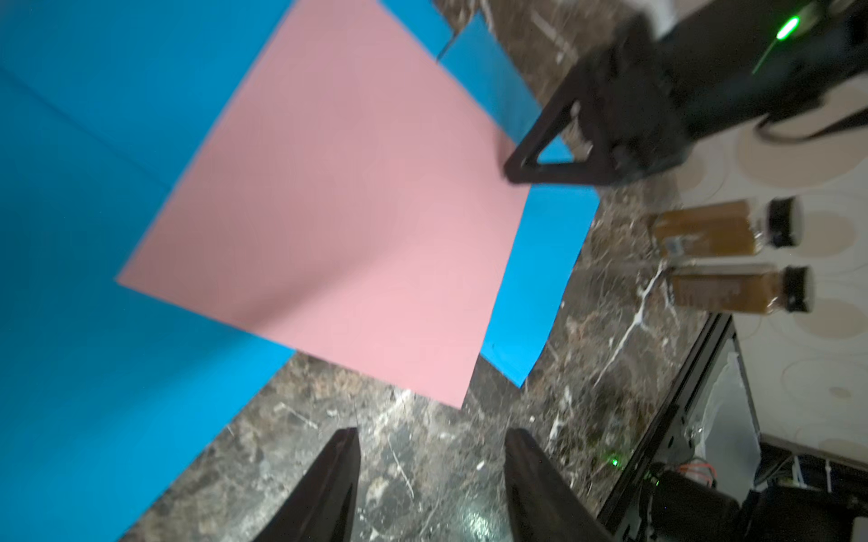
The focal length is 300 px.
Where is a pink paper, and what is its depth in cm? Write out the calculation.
Pixel: (332, 232)
Opposite edges: (288, 345), (405, 31)
Apparent size = √((405 - 288)² + (345 - 31)²) = 335 px
True size ≈ 19.0 cm
Depth = focal length · true size / apparent size = 300 · 19.0 / 335 = 17.0 cm
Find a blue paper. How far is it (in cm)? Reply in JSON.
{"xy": [128, 379], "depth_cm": 12.4}
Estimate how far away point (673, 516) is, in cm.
28.0
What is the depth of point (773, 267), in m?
0.301
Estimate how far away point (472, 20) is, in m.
0.220
